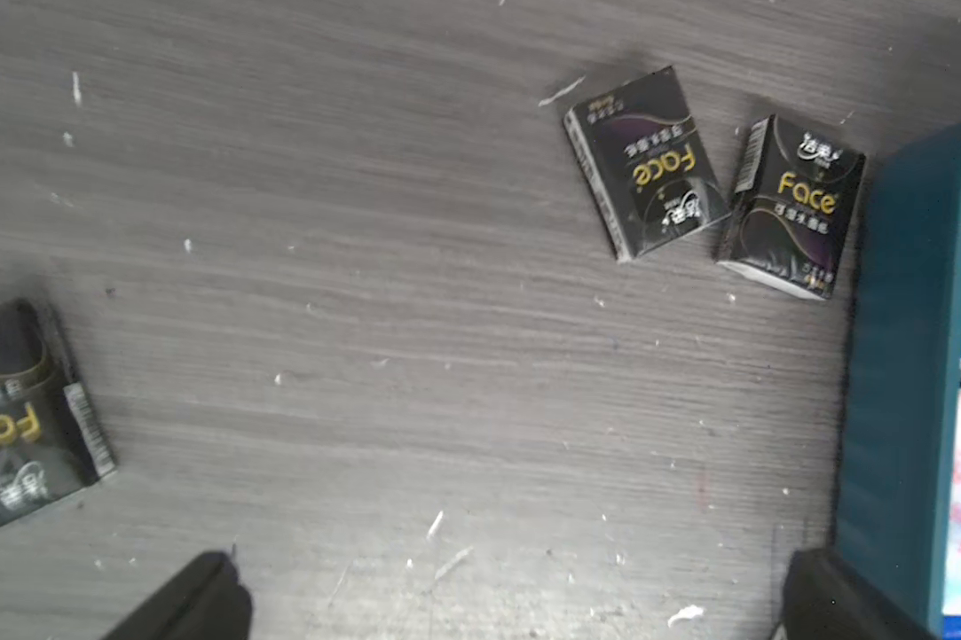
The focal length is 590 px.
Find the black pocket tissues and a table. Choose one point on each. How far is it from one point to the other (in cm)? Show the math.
Black pocket tissues: pixel (646, 167), depth ≈ 23.7 cm
Table: pixel (282, 14), depth ≈ 23.7 cm
Gap across the image ≈ 15.6 cm
Depth gap = 23.7 - 23.7 = 0.0 cm
Total distance = √(gap across the image² + depth gap²) = √(15.6² + 0.0²) = 15.6 cm
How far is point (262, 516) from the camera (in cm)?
22.2
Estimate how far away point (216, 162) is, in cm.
22.8
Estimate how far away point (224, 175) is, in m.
0.23
